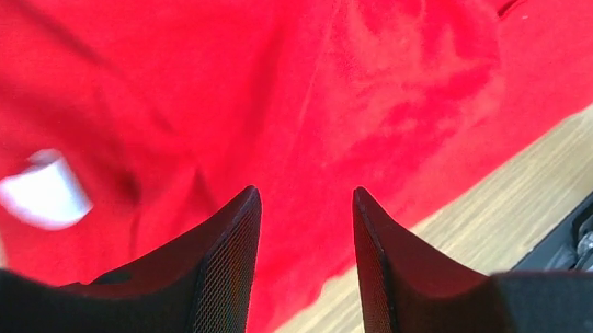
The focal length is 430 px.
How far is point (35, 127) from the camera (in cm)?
14.2
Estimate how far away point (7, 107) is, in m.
0.136
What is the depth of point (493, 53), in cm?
23.6
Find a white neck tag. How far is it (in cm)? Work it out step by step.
Location: (43, 190)
Edges: (23, 170), (68, 227)
Size in pixels = √((68 - 23)² + (227 - 170)²) = 73 px
Real size ≈ 2.6 cm
Distance from the camera = focal length × real size / size in pixels = 430 × 2.6 / 73 = 15.3 cm
